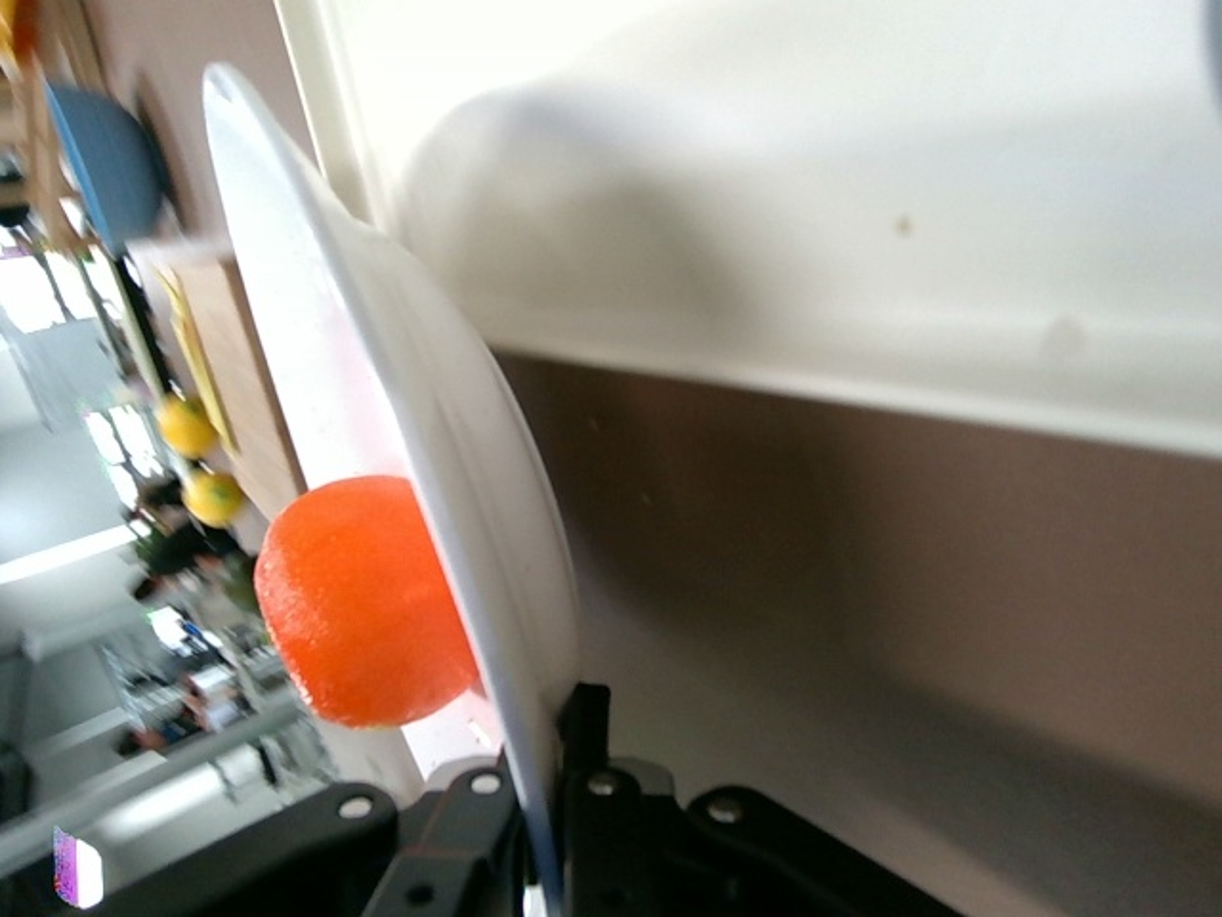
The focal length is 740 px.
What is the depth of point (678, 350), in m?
0.154
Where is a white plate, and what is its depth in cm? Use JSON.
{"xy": [346, 304], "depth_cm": 10.2}
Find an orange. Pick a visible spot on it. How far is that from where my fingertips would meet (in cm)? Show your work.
Where the fingertips would meet: at (567, 730), depth ≈ 16.4 cm
Orange: at (358, 606), depth ≈ 16.7 cm
Forward = object depth - fingertip depth = 16.7 - 16.4 = 0.3 cm
Right of the fingertips ≈ -4.8 cm
Down from the fingertips ≈ -2.7 cm
Straight-line distance = √(forward² + right² + down²) = √(0.3² + (-4.8)² + (-2.7)²) = 5.5 cm
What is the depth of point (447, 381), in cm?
12.4
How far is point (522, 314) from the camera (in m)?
0.205
